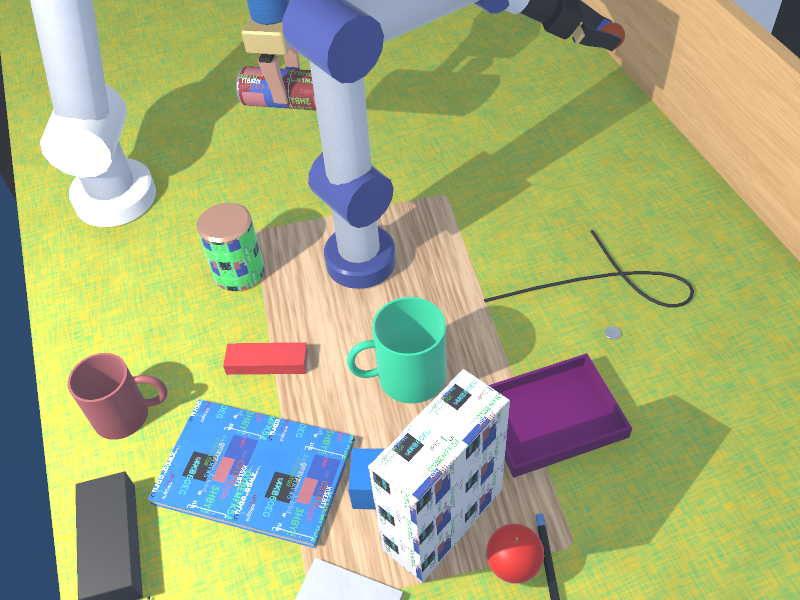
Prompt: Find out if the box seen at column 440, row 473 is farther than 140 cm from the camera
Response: no

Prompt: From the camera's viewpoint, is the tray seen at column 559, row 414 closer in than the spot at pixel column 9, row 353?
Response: yes

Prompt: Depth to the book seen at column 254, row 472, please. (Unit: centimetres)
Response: 99.7

